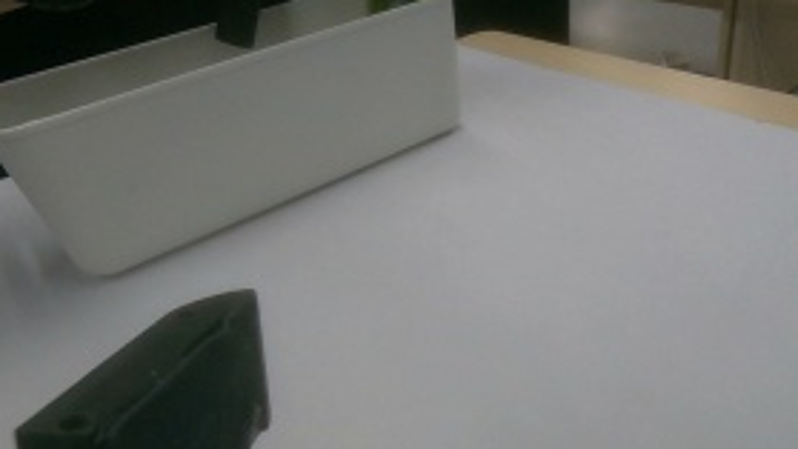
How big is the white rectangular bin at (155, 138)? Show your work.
Real size ~ 25.4 cm
Opposite edges: (22, 188), (457, 64)
Apparent size = sqrt((457 - 22)**2 + (188 - 64)**2) = 452 px
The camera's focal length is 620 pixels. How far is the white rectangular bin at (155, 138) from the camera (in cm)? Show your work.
Depth = focal length * real size / apparent size = 620 * 25.4 / 452 = 34.8 cm
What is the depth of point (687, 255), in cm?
30.4
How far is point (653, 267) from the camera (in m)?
0.301
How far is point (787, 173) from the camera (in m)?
0.355
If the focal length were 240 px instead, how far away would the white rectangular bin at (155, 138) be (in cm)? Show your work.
Depth = focal length * real size / apparent size = 240 * 25.4 / 452 = 13.5 cm
